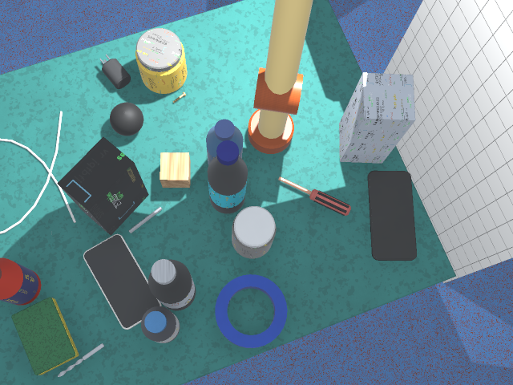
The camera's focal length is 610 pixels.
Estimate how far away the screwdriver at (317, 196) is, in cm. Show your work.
True size ≈ 13.1 cm
Endpoints: (279, 178), (349, 211)
Apparent size = √((349 − 279)² + (211 − 178)²) = 77 px
Depth = focal length × true size ÷ apparent size = 610 × 13.1 ÷ 77 = 103.8 cm
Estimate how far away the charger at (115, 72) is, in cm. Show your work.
True size ≈ 5.7 cm
Endpoints: (104, 59), (126, 85)
Apparent size = √((126 − 104)² + (85 − 59)²) = 34 px
Depth = focal length × true size ÷ apparent size = 610 × 5.7 ÷ 34 = 102.3 cm
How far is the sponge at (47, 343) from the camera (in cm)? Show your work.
True size ≈ 10.0 cm
Endpoints: (32, 306), (57, 366)
Apparent size = √((57 − 32)² + (366 − 306)²) = 65 px
Depth = focal length × true size ÷ apparent size = 610 × 10.0 ÷ 65 = 93.8 cm
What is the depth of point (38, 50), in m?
2.069
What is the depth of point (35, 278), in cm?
95.4
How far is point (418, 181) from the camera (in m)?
1.833
